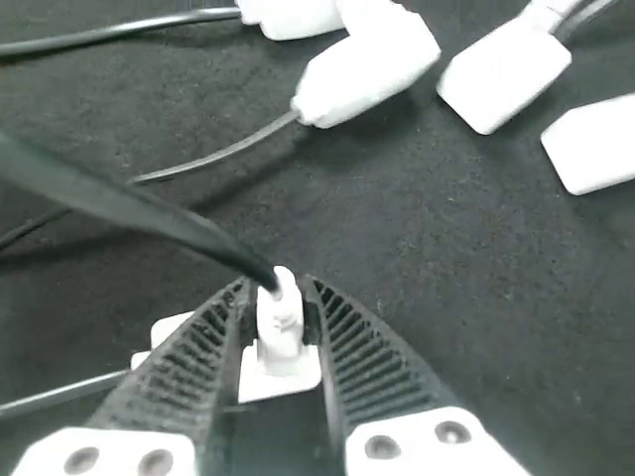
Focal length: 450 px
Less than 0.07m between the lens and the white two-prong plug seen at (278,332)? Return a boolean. false
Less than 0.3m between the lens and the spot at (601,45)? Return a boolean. true
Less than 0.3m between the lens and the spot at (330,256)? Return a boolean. true
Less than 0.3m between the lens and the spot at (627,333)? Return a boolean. true
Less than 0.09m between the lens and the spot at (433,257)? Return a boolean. false
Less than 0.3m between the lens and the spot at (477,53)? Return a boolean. true
